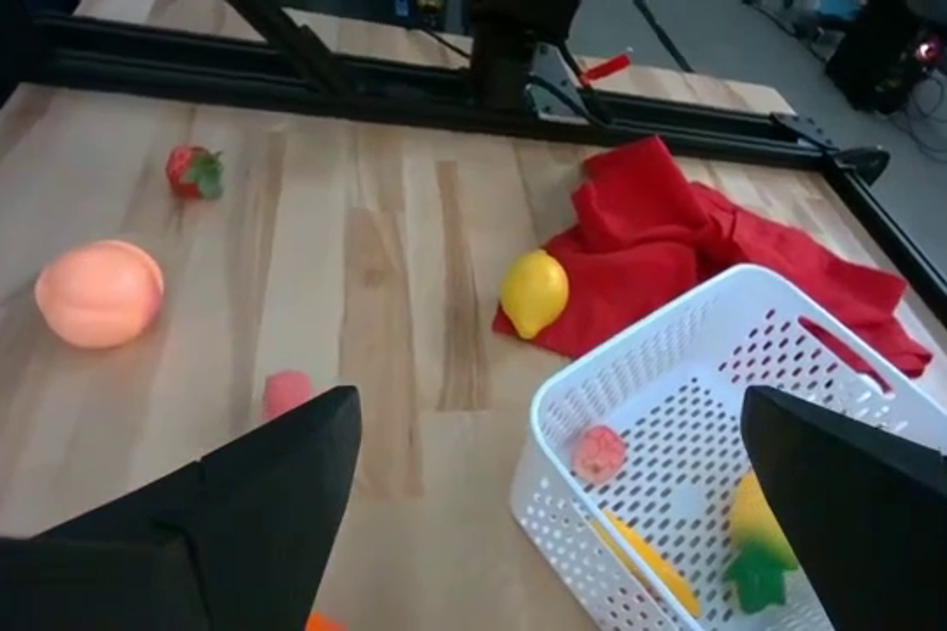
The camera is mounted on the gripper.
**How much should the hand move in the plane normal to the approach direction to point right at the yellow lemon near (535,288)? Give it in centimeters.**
Move the gripper 0.1cm to the right and 5.2cm down.

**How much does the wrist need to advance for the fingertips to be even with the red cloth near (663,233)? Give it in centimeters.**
The red cloth near (663,233): 31.3cm.

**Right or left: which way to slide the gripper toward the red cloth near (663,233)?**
Right, as far as I can tell.

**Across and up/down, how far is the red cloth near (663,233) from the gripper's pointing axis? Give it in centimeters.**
The alignment correction needed for the red cloth near (663,233) in the end effector's frame is 9.7cm to the right and 3.6cm down.

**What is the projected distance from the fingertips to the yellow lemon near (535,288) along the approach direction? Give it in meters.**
0.237m from the fingertips.

